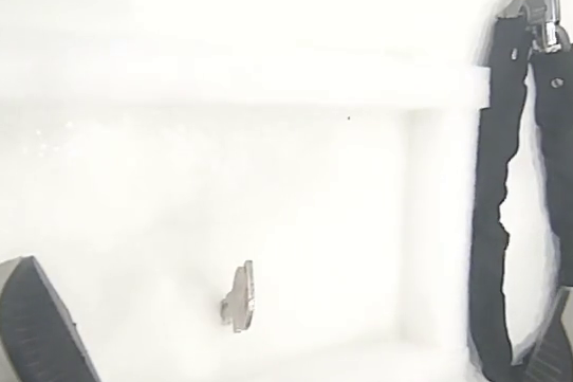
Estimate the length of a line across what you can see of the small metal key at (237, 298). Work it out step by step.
True size: about 2.8 cm
Opposite edges: (237, 268), (237, 332)
Size in pixels = 332 - 268 = 64 px
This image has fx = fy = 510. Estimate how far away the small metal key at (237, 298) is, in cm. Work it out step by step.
Depth = focal length * true size / size in pixels = 510 * 2.8 / 64 = 22.3 cm
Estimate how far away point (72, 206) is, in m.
0.174
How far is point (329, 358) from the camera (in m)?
0.251
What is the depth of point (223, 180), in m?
0.203
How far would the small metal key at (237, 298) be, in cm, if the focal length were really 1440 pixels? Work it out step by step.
Depth = focal length * true size / size in pixels = 1440 * 2.8 / 64 = 63.0 cm
